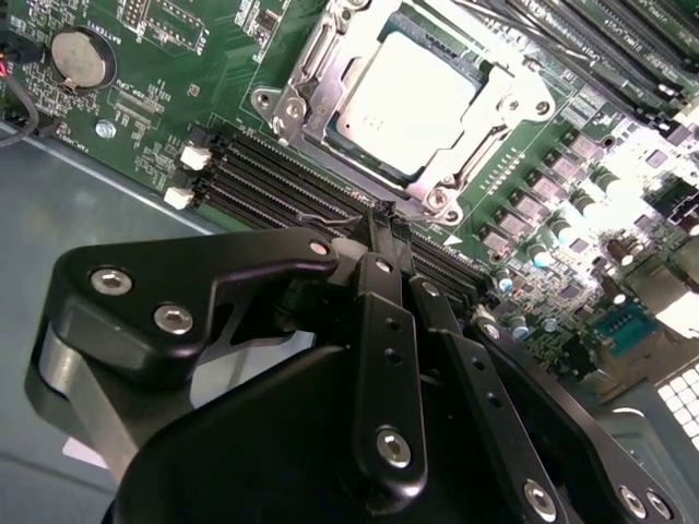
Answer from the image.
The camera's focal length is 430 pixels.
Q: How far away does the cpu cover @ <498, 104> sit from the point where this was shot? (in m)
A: Its depth is about 0.163 m.
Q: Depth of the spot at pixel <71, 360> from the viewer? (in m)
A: It's about 0.071 m away.
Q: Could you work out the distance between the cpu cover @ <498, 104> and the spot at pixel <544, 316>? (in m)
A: 0.115 m
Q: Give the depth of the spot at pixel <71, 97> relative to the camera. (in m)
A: The camera is 0.175 m from the spot at pixel <71, 97>.
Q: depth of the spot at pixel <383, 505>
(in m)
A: 0.060 m, roughly.
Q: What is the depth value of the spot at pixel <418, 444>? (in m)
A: 0.066 m, roughly.
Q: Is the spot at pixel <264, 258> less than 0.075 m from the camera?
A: Nope.
